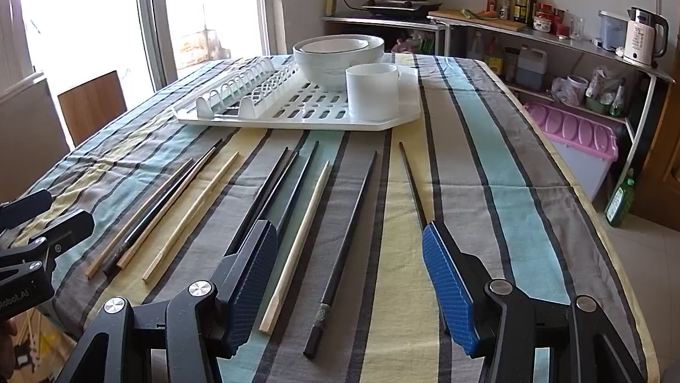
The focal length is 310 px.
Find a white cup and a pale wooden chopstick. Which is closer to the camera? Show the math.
White cup: at (373, 85), depth ≈ 37.1 cm
Pale wooden chopstick: at (267, 326), depth ≈ 16.7 cm
Depths: 16.7 < 37.1
Answer: pale wooden chopstick
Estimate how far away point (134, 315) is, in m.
0.061
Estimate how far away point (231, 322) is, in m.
0.067
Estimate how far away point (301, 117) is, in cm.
42.2
